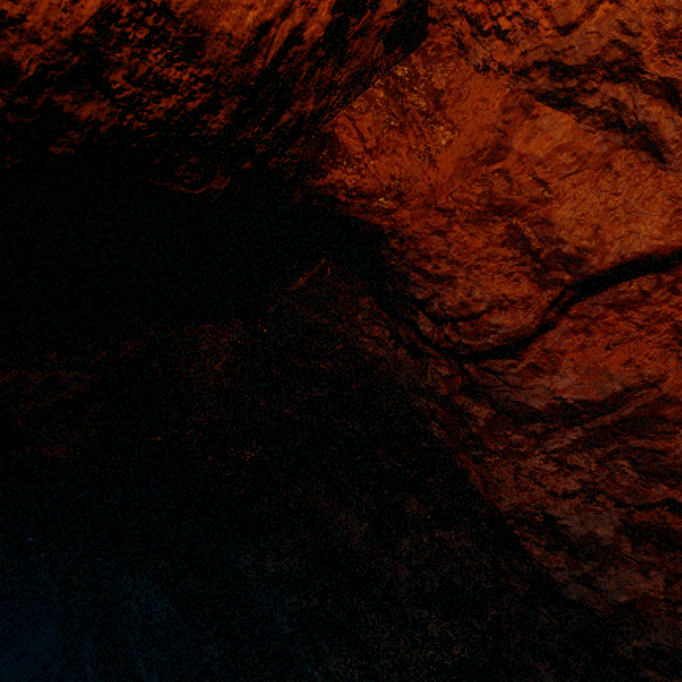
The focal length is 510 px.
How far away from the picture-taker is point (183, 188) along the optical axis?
5.44ft

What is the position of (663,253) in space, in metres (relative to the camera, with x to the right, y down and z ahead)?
(1.03, -0.29, 1.64)

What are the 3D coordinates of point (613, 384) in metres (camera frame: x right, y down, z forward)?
(0.92, 0.13, 1.79)

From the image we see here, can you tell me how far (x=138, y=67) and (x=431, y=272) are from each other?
1281 mm

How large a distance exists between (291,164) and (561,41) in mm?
1022

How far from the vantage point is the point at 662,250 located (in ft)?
5.38

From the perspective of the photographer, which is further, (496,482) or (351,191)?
(496,482)

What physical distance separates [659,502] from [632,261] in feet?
2.80

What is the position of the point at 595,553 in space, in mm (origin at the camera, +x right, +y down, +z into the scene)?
(976, 800, 2087)

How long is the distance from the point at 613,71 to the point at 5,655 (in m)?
8.22

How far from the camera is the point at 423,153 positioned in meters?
1.89

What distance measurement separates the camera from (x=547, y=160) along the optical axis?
1.83 m

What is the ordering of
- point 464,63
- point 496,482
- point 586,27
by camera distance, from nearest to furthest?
point 586,27
point 464,63
point 496,482

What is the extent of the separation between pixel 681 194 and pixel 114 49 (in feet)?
5.72

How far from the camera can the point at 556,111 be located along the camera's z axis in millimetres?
1792

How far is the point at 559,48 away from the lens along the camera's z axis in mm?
1658

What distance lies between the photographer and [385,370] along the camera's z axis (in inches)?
100

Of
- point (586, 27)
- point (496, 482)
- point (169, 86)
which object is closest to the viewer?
point (169, 86)

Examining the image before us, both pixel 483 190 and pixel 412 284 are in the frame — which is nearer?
pixel 483 190

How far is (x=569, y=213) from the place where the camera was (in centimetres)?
180

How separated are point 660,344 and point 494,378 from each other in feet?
1.92

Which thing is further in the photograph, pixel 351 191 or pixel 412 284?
pixel 412 284

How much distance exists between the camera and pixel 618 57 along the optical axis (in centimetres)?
158
